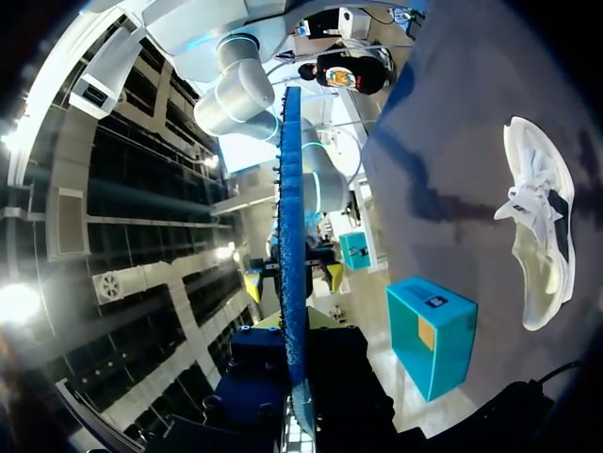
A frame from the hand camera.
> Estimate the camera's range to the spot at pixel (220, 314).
616.3 cm
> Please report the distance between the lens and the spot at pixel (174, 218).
500.9 cm
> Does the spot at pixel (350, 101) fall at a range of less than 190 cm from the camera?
No
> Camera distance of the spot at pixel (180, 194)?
532.7 cm
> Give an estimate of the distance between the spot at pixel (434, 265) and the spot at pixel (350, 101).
282.2 cm
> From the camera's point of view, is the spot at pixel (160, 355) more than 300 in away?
No
